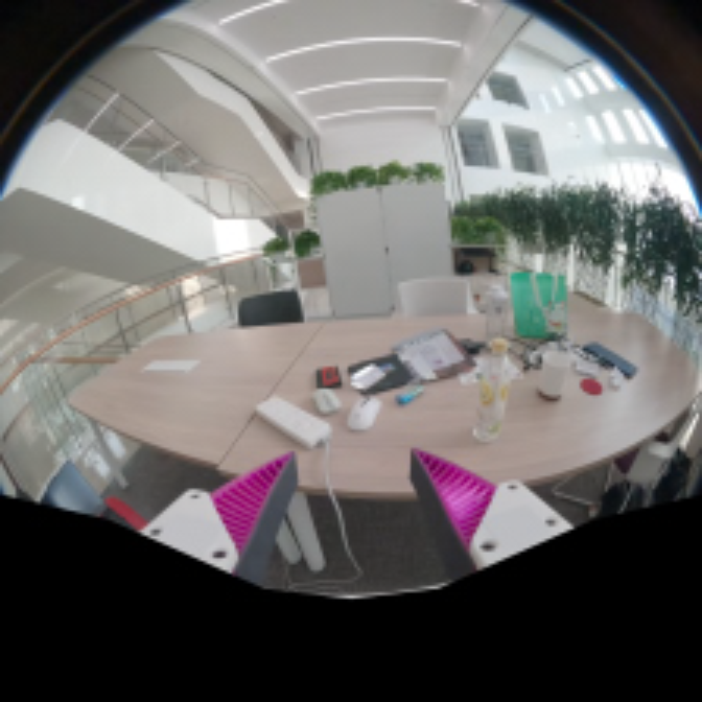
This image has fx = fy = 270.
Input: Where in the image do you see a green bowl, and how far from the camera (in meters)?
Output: I can't see the green bowl here.
